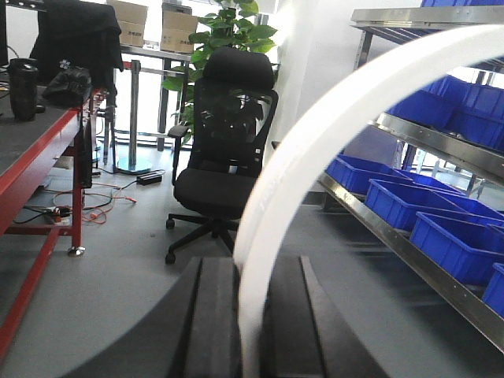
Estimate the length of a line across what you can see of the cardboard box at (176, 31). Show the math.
Actual size ≈ 20.0 cm
Edge pixels: (162, 30), (190, 33)
Size in the image = √((190 - 162)² + (33 - 30)²) = 28 px
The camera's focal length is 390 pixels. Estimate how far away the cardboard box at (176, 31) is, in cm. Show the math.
Depth = focal length × actual size / size in the image = 390 × 20.0 / 28 = 278.6 cm
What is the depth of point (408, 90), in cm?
8.2
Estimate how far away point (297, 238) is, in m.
2.429
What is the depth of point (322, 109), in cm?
8.7
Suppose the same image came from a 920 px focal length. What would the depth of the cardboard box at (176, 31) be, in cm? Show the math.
Depth = focal length × actual size / size in the image = 920 × 20.0 / 28 = 657.1 cm
